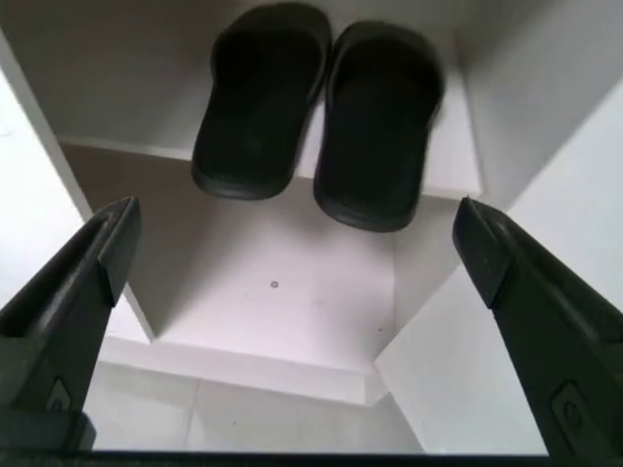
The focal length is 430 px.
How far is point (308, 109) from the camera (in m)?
0.31
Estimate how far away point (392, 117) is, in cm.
30.5
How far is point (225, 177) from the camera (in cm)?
28.4
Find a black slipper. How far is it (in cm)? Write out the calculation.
Pixel: (384, 90)
Edge pixels: (326, 117), (427, 136)
Size in pixels = √((427 − 326)² + (136 − 117)²) = 103 px
Actual size ≈ 7.2 cm
Depth = focal length × actual size / size in pixels = 430 × 7.2 / 103 = 30.1 cm
